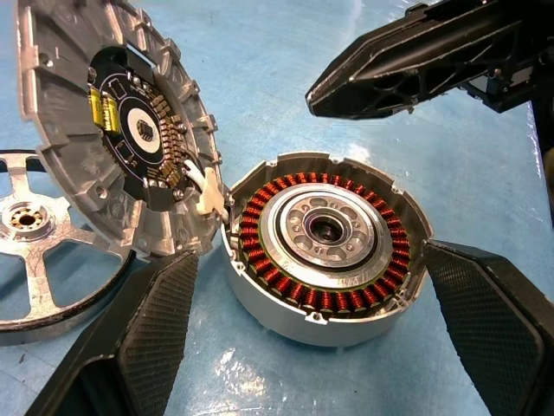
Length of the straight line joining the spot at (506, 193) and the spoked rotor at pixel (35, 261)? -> about 27.1cm
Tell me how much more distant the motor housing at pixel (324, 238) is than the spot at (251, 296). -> about 2.2cm
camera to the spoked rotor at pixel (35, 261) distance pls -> about 12.9cm
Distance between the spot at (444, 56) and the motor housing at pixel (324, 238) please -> about 8.1cm
